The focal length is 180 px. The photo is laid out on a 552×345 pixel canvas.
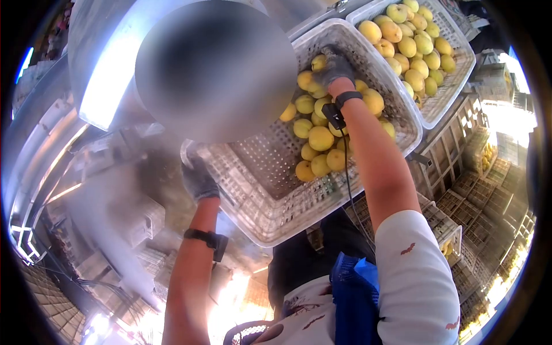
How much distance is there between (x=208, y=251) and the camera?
32.2 cm

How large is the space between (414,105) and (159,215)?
90.72 inches

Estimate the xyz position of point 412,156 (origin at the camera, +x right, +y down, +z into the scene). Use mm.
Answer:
(1273, -126, 1208)

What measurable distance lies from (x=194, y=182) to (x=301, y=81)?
43.3 cm

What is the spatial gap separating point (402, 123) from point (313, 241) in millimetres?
1139

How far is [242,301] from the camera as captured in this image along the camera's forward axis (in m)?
1.509

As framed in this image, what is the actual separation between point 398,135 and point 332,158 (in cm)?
21.8

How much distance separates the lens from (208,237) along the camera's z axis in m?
0.335

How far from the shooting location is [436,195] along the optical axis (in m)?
1.277

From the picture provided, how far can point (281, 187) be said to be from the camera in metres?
0.699

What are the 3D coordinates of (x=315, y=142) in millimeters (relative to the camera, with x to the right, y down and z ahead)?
(146, -91, 553)

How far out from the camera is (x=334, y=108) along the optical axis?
38.1 centimetres

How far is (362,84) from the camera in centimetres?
39.3

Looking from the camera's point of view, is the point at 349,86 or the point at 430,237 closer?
the point at 430,237

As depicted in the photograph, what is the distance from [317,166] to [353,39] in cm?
39.1

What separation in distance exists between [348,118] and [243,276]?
6.550 ft

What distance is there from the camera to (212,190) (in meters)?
0.397

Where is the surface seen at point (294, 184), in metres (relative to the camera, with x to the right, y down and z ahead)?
(0.093, 0.052, 0.683)

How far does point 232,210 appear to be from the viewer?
0.450 metres
